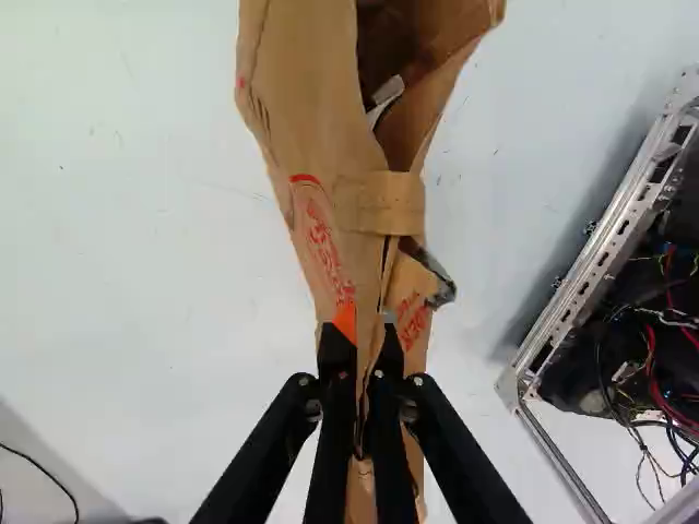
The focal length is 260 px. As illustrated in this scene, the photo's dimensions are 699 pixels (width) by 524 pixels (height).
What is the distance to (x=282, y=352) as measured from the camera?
0.49m

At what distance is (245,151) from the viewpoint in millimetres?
361

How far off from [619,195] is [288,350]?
0.58m

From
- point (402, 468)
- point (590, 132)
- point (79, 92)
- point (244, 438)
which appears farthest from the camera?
point (244, 438)

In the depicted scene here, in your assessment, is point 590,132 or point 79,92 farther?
point 590,132

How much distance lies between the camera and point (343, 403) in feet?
0.38

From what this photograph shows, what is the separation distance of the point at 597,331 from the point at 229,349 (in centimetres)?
61.3

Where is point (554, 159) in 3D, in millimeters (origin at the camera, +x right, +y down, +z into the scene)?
(298, -173, 394)

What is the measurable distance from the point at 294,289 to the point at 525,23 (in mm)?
497

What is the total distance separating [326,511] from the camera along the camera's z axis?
7.7cm

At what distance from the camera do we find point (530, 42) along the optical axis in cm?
33.4

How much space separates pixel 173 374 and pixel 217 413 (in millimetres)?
123

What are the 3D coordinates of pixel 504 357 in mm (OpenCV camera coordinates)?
(300, 177, 541)

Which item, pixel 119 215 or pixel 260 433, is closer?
pixel 260 433

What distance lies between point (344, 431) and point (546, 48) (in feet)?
1.65

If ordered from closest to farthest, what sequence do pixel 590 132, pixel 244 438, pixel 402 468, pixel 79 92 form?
pixel 402 468
pixel 79 92
pixel 590 132
pixel 244 438

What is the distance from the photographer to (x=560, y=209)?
425 mm

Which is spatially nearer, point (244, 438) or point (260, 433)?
point (260, 433)

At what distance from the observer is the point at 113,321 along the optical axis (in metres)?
0.45

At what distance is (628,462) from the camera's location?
703 mm

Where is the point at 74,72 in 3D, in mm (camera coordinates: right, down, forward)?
(-363, -255, 311)

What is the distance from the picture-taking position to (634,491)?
2.519 feet

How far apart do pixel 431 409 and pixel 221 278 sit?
0.41 metres
